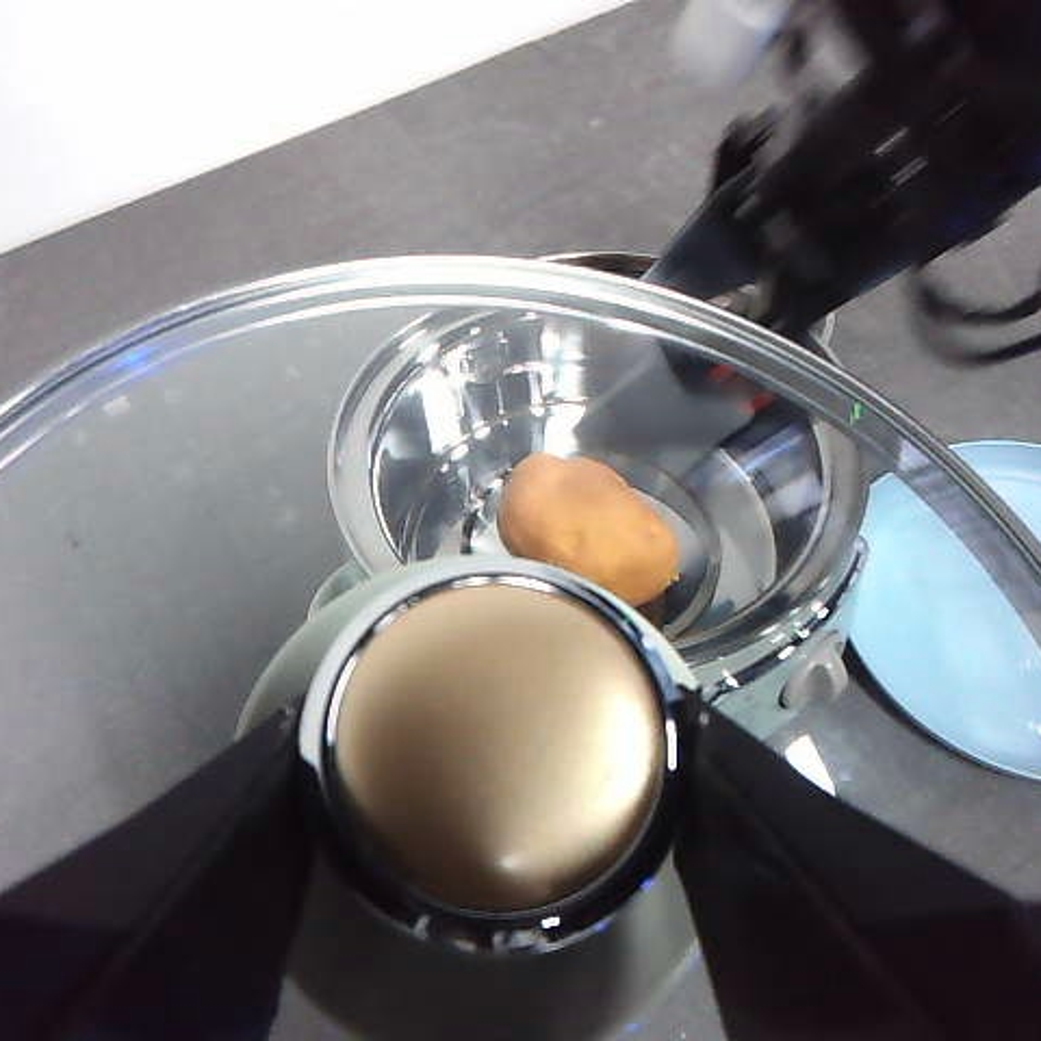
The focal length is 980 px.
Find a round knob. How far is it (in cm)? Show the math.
Pixel: (499, 747)
Endpoints: (335, 748), (664, 748)
Size in pixels = 664 − 335 = 329 px
Real size ≈ 3.6 cm
Depth = focal length × real size ÷ size in pixels = 980 × 3.6 ÷ 329 = 10.7 cm
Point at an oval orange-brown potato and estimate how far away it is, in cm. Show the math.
Pixel: (571, 515)
Endpoints: (505, 485), (676, 559)
Size in pixels = √((676 − 505)² + (559 − 485)²) = 186 px
Real size ≈ 9.0 cm
Depth = focal length × real size ÷ size in pixels = 980 × 9.0 ÷ 186 = 47.4 cm
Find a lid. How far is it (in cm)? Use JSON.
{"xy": [40, 640], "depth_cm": 55.7}
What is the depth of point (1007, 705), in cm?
49.3
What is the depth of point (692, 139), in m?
0.772
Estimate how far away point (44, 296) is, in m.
0.728
